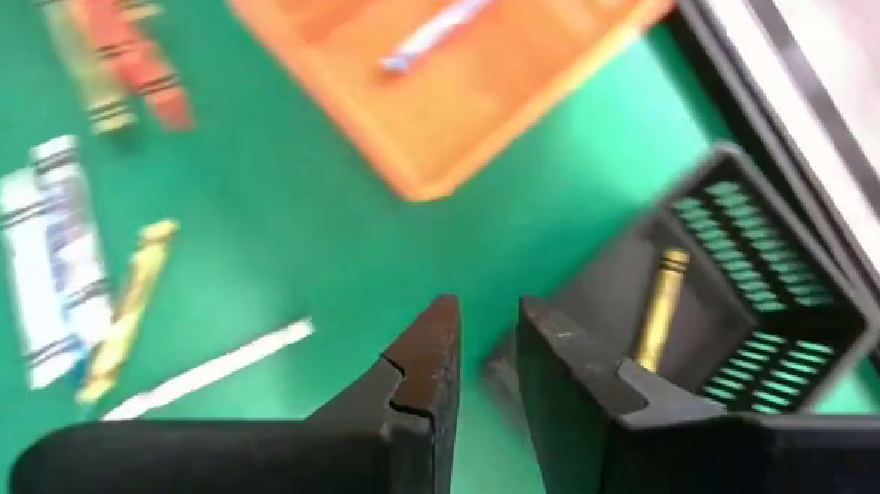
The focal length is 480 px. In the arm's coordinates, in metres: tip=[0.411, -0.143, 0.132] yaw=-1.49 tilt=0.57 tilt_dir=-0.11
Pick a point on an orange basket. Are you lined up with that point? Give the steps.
Orange basket: at (429, 119)
Where the gripper would land: (441, 328)
Error right in the image ≈ -0.007 m
Error up in the image ≈ 0.107 m
Image right, in the arm's axes = (cos(yaw), sin(yaw)) = (cos(-1.49), sin(-1.49)) = (0.081, -0.997)
Image up, in the arm's axes = (-sin(yaw), cos(yaw)) = (0.997, 0.081)
Move = error right × image right + error up × image up = -0.007 × (0.081, -0.997) + 0.107 × (0.997, 0.081) = (0.106, 0.016) m
Target = tip + move = (0.411, -0.143) + (0.106, 0.016) = (0.517, -0.127) m
Distance to move = √(0.106² + 0.016²) = 0.107 m
Lined up (within 0.02 m)? 0.107 ≥ 0.02, so no
